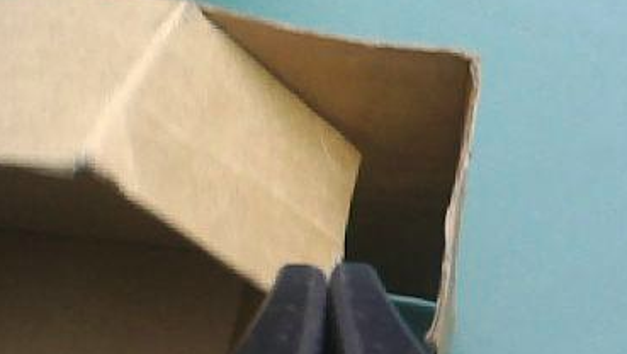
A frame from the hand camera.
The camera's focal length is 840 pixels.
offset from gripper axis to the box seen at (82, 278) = Left: 12 cm / down: 15 cm
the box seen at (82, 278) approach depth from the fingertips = 25 cm
